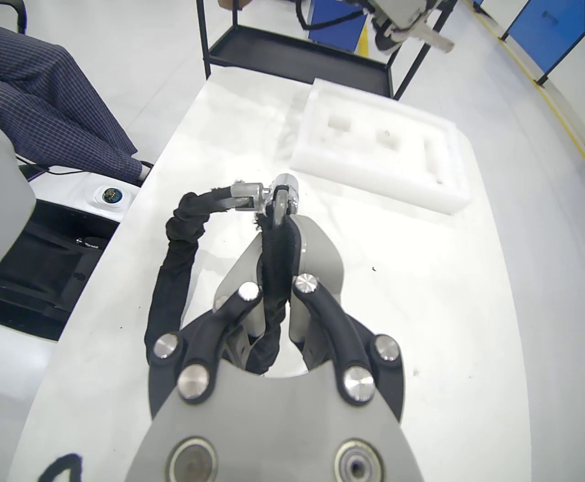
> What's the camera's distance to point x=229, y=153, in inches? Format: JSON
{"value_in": 14.4}
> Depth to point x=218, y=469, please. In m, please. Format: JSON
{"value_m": 0.043}
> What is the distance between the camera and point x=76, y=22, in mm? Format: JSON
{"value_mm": 1687}
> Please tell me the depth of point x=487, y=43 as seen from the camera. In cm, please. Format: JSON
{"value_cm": 263.6}
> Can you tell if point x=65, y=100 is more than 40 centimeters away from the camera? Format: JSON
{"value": true}
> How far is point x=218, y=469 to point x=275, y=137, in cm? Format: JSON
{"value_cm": 41.7}
